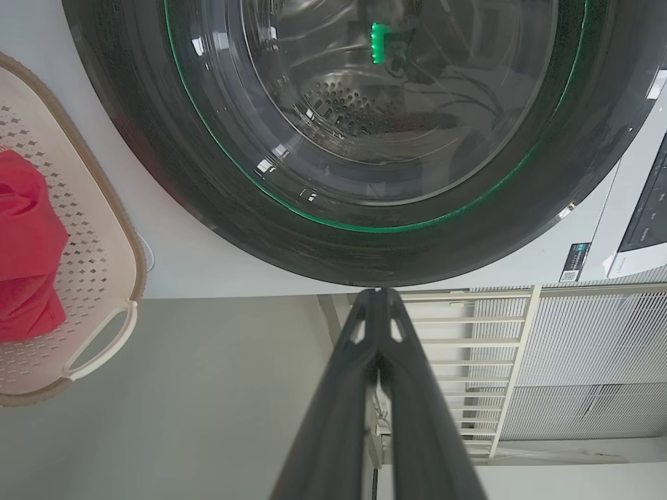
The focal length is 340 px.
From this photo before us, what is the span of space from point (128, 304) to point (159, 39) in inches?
12.38

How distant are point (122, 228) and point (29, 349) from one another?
16.8cm

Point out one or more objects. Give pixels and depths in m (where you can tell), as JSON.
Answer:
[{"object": "basket", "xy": [105, 251], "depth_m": 0.458}, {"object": "door", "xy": [558, 173]}]

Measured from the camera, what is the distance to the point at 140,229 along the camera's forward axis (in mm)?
462

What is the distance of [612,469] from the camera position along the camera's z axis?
6.778ft

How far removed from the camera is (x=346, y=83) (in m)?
0.365

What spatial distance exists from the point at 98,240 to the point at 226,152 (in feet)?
0.709

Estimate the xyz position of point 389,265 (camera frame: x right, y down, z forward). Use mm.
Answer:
(66, 18, 389)

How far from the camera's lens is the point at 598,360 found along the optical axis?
1734mm

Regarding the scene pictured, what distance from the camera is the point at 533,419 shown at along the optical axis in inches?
86.33

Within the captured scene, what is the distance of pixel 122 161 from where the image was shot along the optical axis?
1.354 ft

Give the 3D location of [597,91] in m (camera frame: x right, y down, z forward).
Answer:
(0.215, -0.131, 0.250)

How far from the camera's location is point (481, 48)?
1.008ft

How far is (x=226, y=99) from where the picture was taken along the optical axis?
14.38 inches

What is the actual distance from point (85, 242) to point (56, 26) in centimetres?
23.5

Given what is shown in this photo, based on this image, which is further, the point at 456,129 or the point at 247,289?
the point at 247,289

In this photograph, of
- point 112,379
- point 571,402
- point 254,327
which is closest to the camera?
point 112,379

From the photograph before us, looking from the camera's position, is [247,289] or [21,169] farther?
[247,289]
